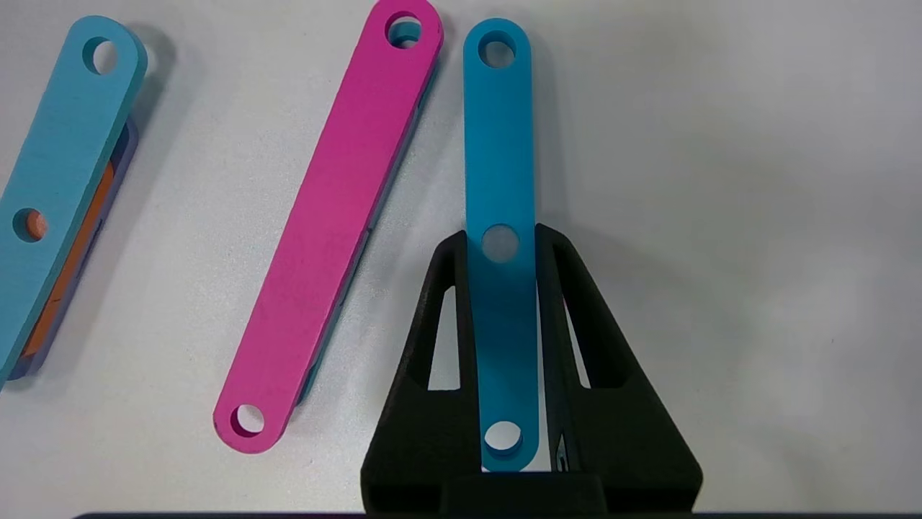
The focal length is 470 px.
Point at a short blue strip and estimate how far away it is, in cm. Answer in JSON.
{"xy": [498, 144], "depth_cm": 12.2}
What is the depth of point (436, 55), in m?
0.120
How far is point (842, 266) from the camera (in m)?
0.131
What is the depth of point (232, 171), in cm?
13.4
